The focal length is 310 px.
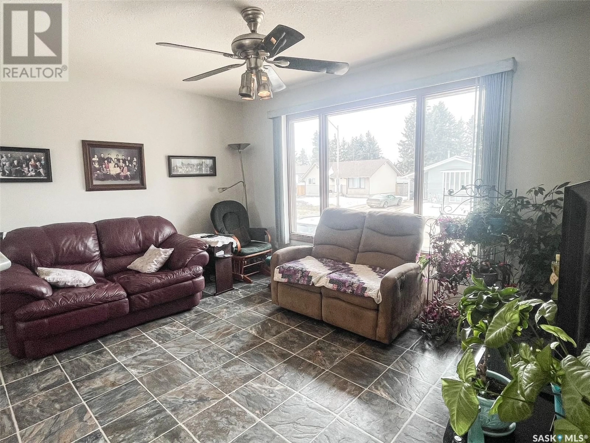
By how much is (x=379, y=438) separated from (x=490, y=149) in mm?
2479

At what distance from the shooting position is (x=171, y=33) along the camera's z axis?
8.48ft

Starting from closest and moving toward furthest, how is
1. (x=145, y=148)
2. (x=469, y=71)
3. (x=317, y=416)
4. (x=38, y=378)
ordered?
1. (x=317, y=416)
2. (x=38, y=378)
3. (x=469, y=71)
4. (x=145, y=148)

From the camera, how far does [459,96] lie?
3.13 m

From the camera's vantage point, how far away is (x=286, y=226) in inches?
184

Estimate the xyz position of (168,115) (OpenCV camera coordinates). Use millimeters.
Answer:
(-1713, -1437, 4273)

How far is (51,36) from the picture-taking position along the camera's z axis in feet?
8.33

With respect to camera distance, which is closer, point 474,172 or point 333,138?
point 474,172

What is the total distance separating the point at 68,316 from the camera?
256 centimetres

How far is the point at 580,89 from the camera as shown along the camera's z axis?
2465 mm

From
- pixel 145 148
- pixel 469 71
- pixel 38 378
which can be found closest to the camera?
pixel 38 378

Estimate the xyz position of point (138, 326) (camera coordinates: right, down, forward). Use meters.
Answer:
(-1.53, 1.03, 3.08)

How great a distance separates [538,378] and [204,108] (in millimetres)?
4791

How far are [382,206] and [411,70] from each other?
1.50 m

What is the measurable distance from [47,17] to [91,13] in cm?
35

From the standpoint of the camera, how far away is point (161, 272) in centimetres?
329

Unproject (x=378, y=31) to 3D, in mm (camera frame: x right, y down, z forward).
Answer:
(722, -1633, 2703)

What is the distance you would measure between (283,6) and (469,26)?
1.62m

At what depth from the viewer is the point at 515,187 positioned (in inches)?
110

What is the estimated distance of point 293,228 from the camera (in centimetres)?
477

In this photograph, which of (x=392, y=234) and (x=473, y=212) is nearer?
(x=473, y=212)

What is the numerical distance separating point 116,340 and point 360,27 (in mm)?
3424

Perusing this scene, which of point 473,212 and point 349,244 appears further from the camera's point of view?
point 349,244
